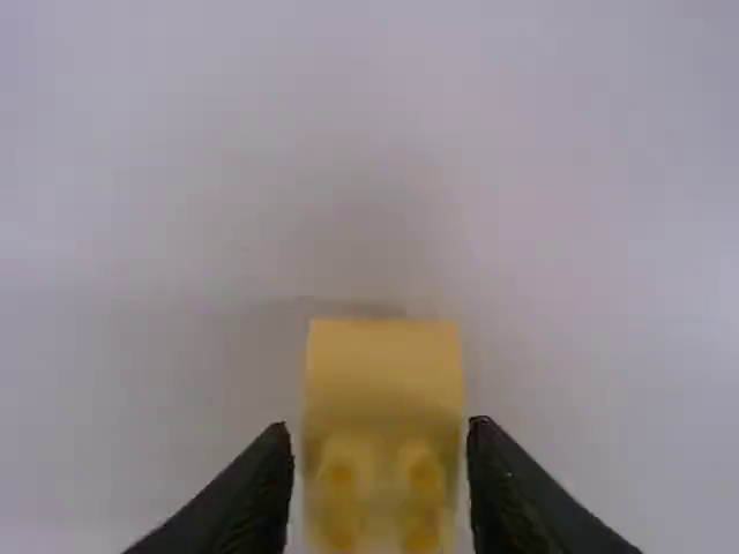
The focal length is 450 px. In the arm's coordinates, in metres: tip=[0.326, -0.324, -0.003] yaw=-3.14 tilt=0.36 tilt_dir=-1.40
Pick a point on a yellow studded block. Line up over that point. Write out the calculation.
Yellow studded block: at (383, 387)
Going straight down, the gripper lands at: (381, 444)
Error right in the image: about 0.001 m
Error up in the image: about 0.017 m
Image right, in the arm's axes = (cos(yaw), sin(yaw)) = (cos(-3.14), sin(-3.14)) = (-1.000, -0.002)
Image up, in the arm's axes = (-sin(yaw), cos(yaw)) = (0.002, -1.000)
Move = error right * image right + error up * image up = 0.001 * (-1.000, -0.002) + 0.017 * (0.002, -1.000) = (-0.001, -0.017) m
Target = tip + move = (0.326, -0.324) + (-0.001, -0.017) = (0.325, -0.341) m
Length of the move = sqrt((-0.001)^2 + (-0.017)^2) = 0.017 m
Lined up before moving (within 0.02 m)? 0.017 < 0.02, so yes
